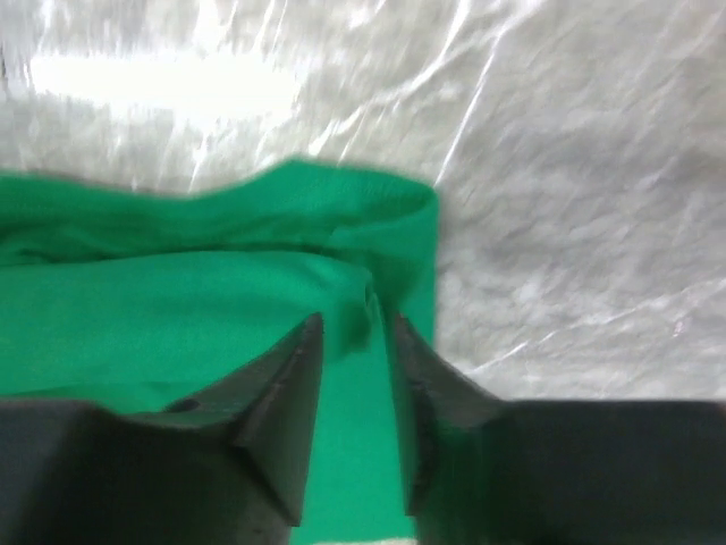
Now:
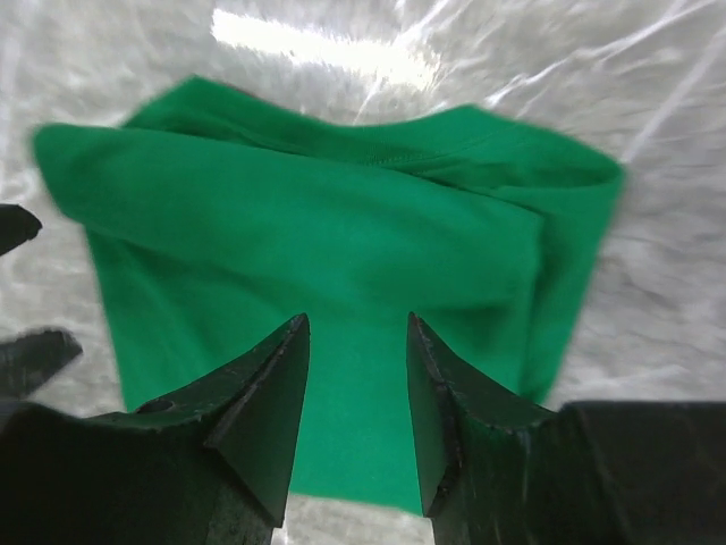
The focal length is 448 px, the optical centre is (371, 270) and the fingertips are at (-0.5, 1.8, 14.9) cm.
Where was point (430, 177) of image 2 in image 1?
[269, 242]
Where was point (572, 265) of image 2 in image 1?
[416, 283]
